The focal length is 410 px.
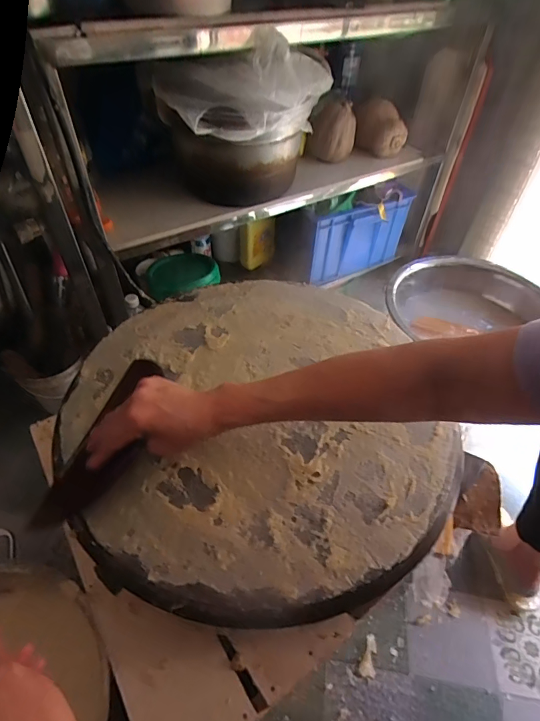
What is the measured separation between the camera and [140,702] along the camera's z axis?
460mm

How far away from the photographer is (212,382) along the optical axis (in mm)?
520

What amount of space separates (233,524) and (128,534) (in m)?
0.103

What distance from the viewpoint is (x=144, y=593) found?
378 mm

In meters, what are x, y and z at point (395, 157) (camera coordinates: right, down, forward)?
(0.354, -0.573, 1.145)

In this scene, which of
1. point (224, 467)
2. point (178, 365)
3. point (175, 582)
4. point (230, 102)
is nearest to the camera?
point (175, 582)

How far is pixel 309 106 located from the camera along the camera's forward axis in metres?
0.813

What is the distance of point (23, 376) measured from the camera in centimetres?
89.2

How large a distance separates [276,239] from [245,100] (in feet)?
1.755

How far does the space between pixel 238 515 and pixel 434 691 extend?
559 millimetres

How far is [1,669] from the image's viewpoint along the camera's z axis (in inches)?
9.75

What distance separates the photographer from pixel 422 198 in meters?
1.298

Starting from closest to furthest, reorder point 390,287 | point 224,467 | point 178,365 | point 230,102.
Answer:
point 224,467 → point 178,365 → point 230,102 → point 390,287

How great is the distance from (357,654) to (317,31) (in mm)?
1081

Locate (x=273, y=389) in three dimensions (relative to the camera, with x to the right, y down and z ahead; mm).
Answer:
(3, 29, 399)

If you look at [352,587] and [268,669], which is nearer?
[352,587]

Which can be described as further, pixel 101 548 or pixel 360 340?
pixel 360 340

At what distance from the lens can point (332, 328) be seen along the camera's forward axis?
2.000ft

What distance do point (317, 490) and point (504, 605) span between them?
0.602m

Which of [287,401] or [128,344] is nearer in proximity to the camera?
[287,401]

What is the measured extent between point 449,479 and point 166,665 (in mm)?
401

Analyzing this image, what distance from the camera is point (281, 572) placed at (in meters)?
0.382

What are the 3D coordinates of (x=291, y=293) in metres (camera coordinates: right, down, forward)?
(0.034, -0.110, 0.662)
